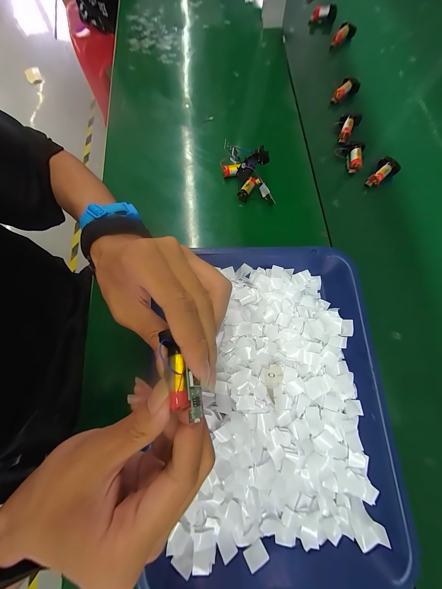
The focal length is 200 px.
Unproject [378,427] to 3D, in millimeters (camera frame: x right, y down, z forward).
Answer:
(163, 138, 213)

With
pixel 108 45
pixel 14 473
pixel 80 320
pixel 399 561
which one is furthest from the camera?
pixel 108 45

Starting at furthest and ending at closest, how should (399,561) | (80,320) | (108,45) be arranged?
(108,45) > (80,320) > (399,561)

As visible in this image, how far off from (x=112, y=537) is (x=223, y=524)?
16.9 centimetres

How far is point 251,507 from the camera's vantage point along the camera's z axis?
0.207 meters

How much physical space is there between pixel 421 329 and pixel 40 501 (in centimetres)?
85.3

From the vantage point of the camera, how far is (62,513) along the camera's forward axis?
102 mm

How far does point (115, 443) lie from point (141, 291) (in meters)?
0.092

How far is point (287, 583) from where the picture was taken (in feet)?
0.593

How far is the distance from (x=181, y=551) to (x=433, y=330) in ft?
2.563

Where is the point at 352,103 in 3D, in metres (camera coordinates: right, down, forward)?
(0.258, -0.374, 0.402)

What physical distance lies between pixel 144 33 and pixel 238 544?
0.840 metres

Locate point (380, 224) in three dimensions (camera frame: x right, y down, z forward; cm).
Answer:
(46.0, -20.2, 59.2)

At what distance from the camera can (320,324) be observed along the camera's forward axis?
25.3 cm

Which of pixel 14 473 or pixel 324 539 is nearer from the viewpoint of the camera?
pixel 14 473

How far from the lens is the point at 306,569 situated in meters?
0.188

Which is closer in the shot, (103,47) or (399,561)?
(399,561)

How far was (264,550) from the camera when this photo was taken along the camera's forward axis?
19.8 centimetres

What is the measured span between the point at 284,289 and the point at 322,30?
0.635 metres

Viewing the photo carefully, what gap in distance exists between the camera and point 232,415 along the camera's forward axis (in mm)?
221

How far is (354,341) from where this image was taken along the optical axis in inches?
9.38

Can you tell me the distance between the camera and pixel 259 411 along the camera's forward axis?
0.226 m

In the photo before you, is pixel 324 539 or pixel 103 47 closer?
pixel 324 539
